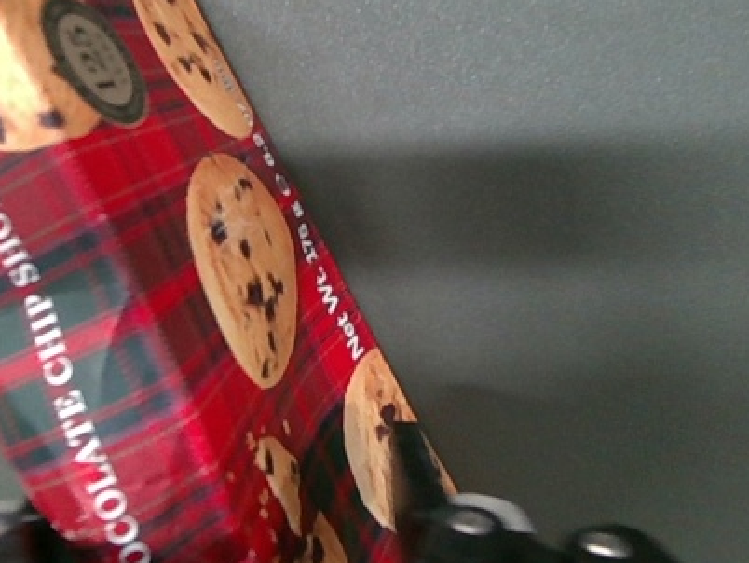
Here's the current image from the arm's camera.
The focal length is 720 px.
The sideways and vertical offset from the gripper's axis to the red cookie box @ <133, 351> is 1 cm left and 4 cm up.
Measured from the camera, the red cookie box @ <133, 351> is 11 cm away.
